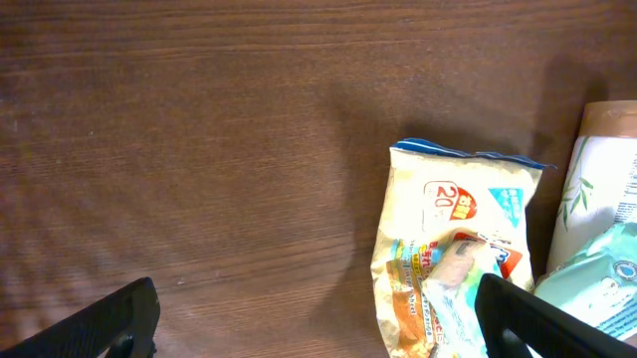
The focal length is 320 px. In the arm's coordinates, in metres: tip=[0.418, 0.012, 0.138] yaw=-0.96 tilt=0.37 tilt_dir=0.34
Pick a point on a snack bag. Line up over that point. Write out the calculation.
Snack bag: at (458, 248)
Spot straight below the gripper: (297, 204)
Gap right in the image ≈ 0.106 m
Gap up in the image ≈ -0.023 m
Image right, in the arm's axes = (cos(yaw), sin(yaw)) = (cos(-0.96), sin(-0.96)) = (0.574, -0.819)
Image up, in the arm's axes = (-sin(yaw), cos(yaw)) = (0.819, 0.574)
Move = gap right × image right + gap up × image up = 0.106 × (0.574, -0.819) + (-0.023) × (0.819, 0.574) = (0.042, -0.100) m
Target = tip + move = (0.418, 0.012) + (0.042, -0.100) = (0.460, -0.088) m
Distance to move = √(0.042² + (-0.100)²) = 0.108 m
Lined up to begin with (within 0.02 m)? 0.108 ≥ 0.02, so no
